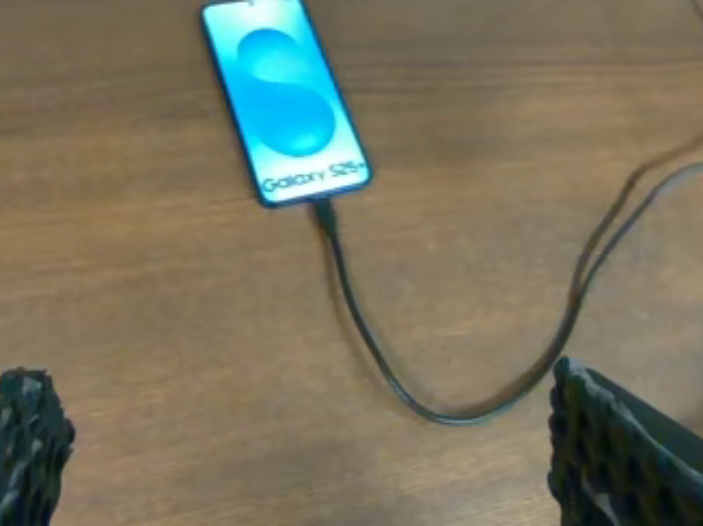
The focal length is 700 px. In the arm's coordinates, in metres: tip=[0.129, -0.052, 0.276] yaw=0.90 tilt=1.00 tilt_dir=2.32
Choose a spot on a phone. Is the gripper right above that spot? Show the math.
Phone: pixel (305, 156)
Going straight down, the gripper lands at: (173, 520)
Error right in the image ≈ 0.060 m
Error up in the image ≈ 0.208 m
Image right, in the arm's axes = (cos(yaw), sin(yaw)) = (cos(0.90), sin(0.90)) = (0.622, 0.783)
Image up, in the arm's axes = (-sin(yaw), cos(yaw)) = (-0.783, 0.622)
Move = error right · image right + error up · image up = 0.060 · (0.622, 0.783) + 0.208 · (-0.783, 0.622) = (-0.126, 0.176) m
Target = tip + move = (0.129, -0.052) + (-0.126, 0.176) = (0.003, 0.124) m
Length of the move = √((-0.126)² + 0.176²) = 0.216 m
Lined up (within 0.02 m)? 0.216 ≥ 0.02, so no
